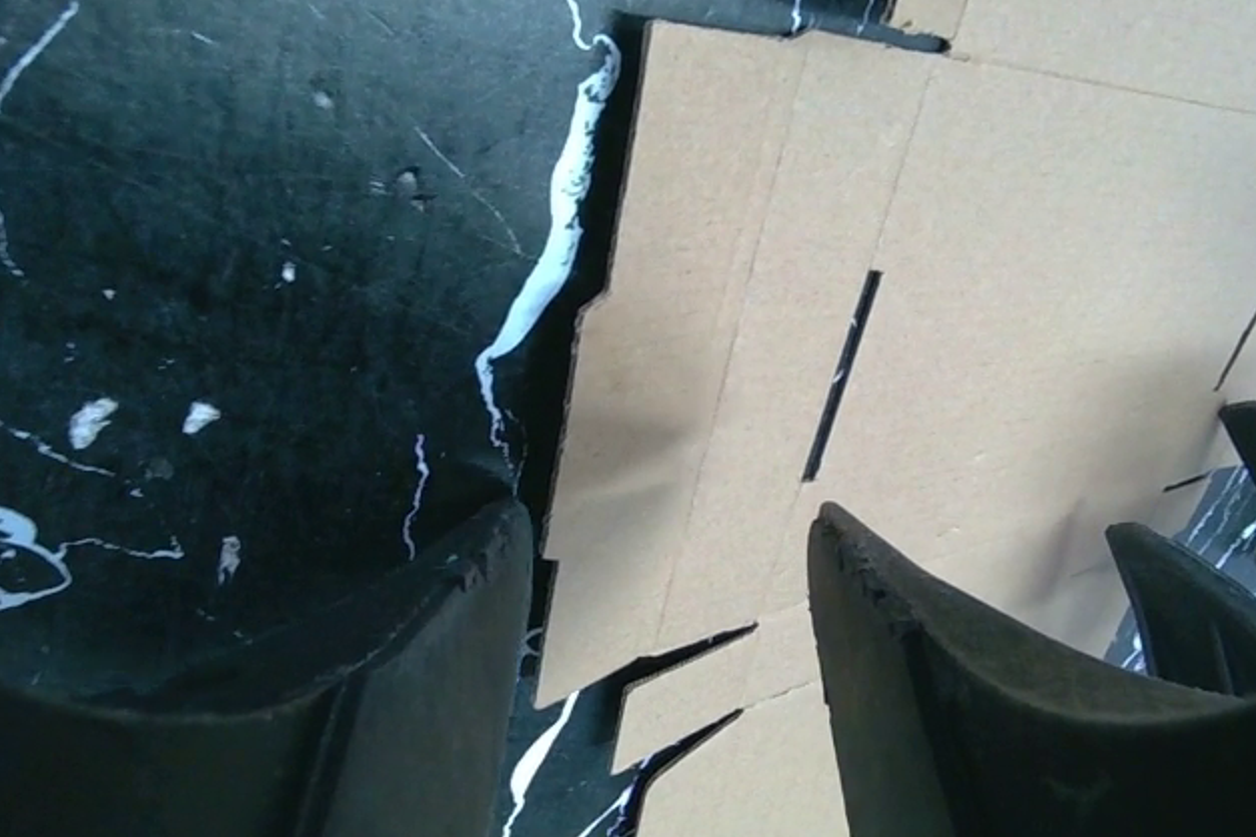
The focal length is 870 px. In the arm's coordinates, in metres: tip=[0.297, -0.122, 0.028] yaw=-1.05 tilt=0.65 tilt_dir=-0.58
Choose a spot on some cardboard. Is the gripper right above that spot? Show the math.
Cardboard: pixel (1078, 177)
Going straight down, the gripper lands at: (625, 468)
Gap right in the image ≈ 0.119 m
Gap up in the image ≈ 0.032 m
Image right, in the arm's axes = (cos(yaw), sin(yaw)) = (cos(-1.05), sin(-1.05)) = (0.498, -0.867)
Image up, in the arm's axes = (-sin(yaw), cos(yaw)) = (0.867, 0.498)
Move = gap right × image right + gap up × image up = 0.119 × (0.498, -0.867) + 0.032 × (0.867, 0.498) = (0.087, -0.087) m
Goal = tip + move = (0.297, -0.122) + (0.087, -0.087) = (0.384, -0.209) m
Distance to move = √(0.087² + (-0.087)²) = 0.123 m
Lined up (within 0.02 m)? 0.123 ≥ 0.02, so no
